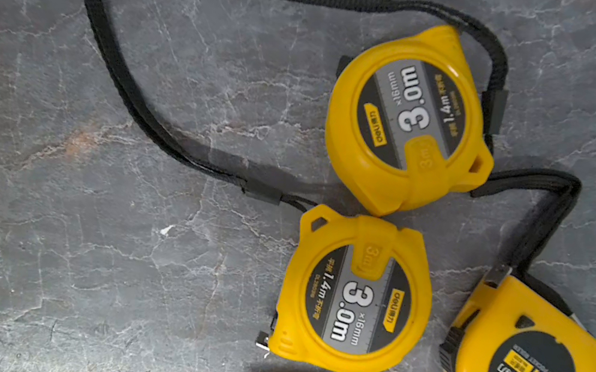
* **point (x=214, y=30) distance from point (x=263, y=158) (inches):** 2.3
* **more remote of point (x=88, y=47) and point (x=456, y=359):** point (x=88, y=47)
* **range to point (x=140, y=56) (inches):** 7.5
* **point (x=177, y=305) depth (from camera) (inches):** 7.3
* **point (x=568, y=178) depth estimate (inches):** 7.3
